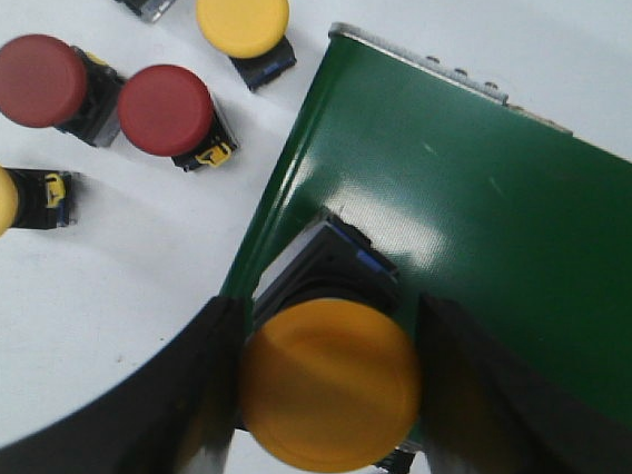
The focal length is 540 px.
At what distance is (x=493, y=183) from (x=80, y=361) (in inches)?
9.22

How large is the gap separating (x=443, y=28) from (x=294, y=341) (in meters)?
0.24

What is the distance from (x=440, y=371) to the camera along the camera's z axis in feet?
0.36

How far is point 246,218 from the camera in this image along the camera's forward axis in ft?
0.99

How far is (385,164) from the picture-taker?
0.23 metres

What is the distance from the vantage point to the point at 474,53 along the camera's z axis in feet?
0.97

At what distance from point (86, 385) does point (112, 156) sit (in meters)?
0.12

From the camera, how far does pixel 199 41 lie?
0.29m

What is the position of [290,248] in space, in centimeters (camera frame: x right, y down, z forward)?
(-0.8, 0.4, 16.6)

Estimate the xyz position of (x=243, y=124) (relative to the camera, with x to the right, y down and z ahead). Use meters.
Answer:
(-0.040, -0.062, 0.297)

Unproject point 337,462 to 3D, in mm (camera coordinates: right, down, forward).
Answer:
(4, 44, 111)

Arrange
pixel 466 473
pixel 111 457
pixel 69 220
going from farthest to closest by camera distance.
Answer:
pixel 69 220, pixel 466 473, pixel 111 457

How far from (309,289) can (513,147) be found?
0.13m

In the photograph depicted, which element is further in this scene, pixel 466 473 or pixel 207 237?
pixel 207 237

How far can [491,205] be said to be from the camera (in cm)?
23.2

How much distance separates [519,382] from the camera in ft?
0.28

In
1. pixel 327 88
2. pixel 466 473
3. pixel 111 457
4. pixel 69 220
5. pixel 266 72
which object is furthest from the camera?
pixel 69 220

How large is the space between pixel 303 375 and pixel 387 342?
18mm

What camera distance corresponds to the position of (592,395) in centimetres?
24.0

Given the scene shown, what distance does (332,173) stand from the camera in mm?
230

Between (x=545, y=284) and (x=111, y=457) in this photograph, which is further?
(x=545, y=284)

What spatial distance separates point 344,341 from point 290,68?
8.55 inches

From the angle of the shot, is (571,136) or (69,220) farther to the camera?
(69,220)
